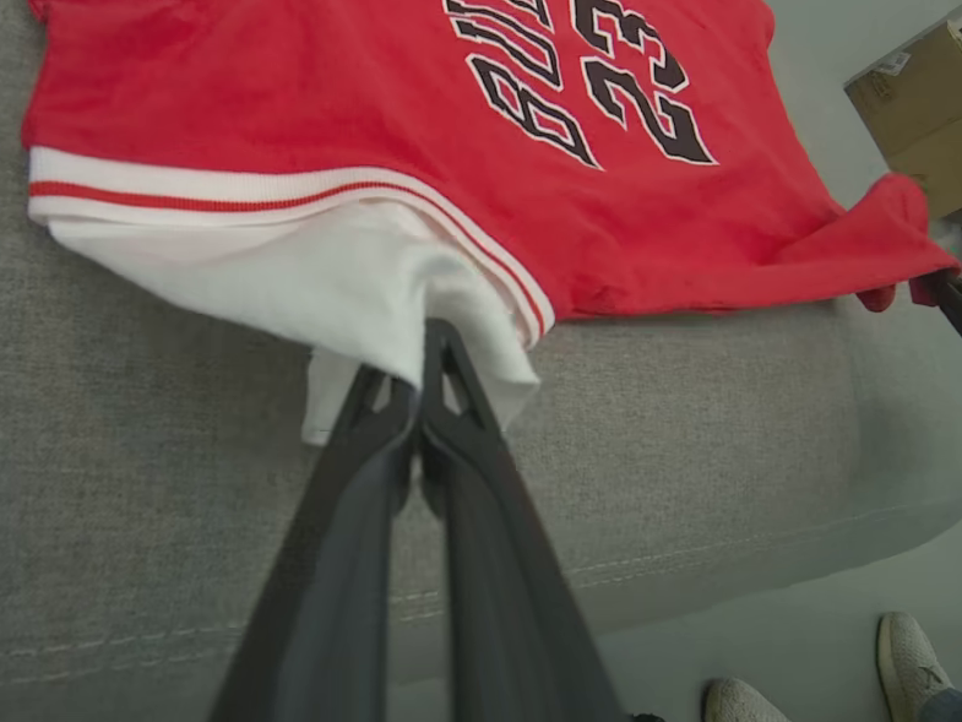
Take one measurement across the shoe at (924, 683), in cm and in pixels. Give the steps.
Physical size ≈ 7.5 cm
Opposite edges: (884, 689), (949, 680)
Size in pixels = √((949 − 884)² + (689 − 680)²) = 66 px
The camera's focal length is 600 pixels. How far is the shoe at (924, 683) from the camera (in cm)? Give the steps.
Depth = focal length × physical size / size in pixels = 600 × 7.5 / 66 = 68.2 cm
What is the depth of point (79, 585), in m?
0.122
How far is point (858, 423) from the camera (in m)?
0.296
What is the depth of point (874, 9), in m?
0.843
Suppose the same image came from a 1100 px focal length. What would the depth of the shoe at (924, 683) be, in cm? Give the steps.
Depth = focal length × physical size / size in pixels = 1100 × 7.5 / 66 = 125.0 cm
